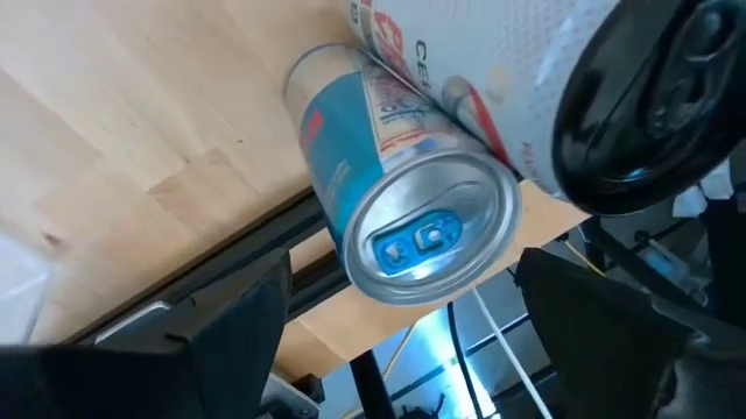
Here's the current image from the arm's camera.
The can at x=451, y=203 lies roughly 24 millimetres from the fingertips.
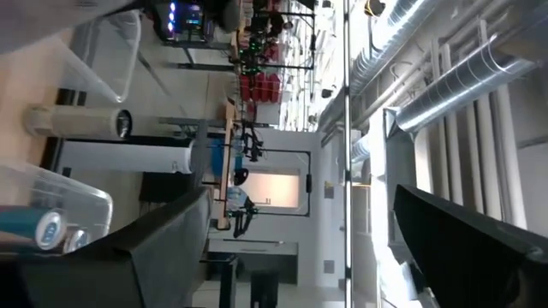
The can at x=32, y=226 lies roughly 382 millimetres from the fingertips.
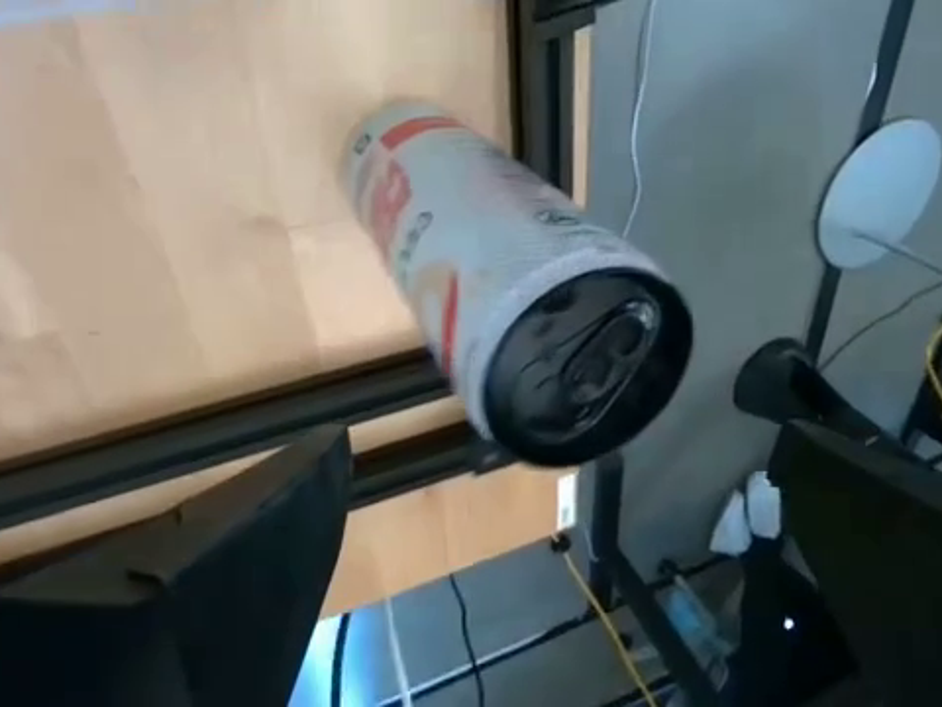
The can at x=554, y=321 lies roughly 42 millimetres from the fingertips.
